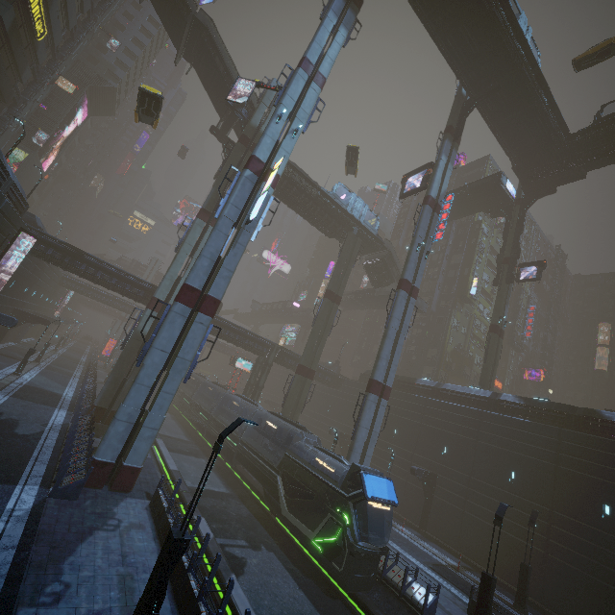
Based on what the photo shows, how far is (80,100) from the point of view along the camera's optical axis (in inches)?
2386

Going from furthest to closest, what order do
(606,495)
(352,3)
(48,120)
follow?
1. (48,120)
2. (352,3)
3. (606,495)

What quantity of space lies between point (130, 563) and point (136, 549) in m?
0.86

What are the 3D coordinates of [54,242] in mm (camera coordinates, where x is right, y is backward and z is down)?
(-22452, -27266, -5751)

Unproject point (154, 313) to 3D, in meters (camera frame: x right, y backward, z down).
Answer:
(-12.48, -25.05, 0.51)

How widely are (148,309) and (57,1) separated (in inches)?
1360

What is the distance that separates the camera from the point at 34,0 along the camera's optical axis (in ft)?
92.2

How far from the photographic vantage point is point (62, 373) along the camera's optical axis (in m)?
35.9

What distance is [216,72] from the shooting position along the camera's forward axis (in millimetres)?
31531

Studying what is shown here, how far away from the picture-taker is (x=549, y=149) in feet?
112

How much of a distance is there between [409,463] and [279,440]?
17.2 m

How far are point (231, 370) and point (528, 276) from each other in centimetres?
6645

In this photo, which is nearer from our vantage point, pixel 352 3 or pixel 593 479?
pixel 593 479

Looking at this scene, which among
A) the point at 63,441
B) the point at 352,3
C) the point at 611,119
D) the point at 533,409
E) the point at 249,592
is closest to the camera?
the point at 249,592

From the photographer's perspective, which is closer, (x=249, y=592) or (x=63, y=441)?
(x=249, y=592)

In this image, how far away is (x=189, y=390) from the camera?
155 feet

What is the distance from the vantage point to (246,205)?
18.9 metres

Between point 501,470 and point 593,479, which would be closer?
point 593,479

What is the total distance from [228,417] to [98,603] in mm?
25844

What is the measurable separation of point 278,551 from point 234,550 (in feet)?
9.26

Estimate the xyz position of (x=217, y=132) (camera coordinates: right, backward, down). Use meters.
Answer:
(-10.26, -35.12, -20.03)

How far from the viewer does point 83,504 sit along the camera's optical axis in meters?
12.4

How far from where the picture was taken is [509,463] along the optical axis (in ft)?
85.0
